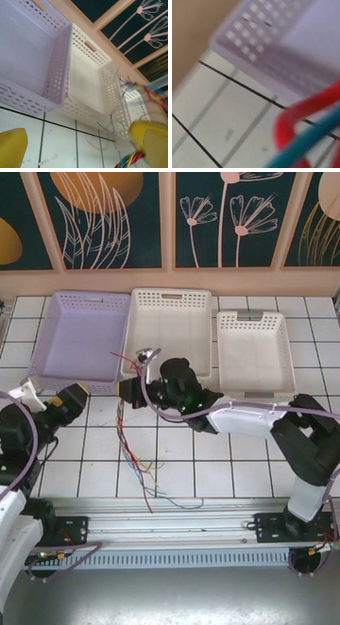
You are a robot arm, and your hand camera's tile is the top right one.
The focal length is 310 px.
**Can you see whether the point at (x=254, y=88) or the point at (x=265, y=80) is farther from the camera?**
The point at (x=254, y=88).

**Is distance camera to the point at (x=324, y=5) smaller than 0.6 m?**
Yes.

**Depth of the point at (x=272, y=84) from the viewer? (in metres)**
Around 0.272 m.

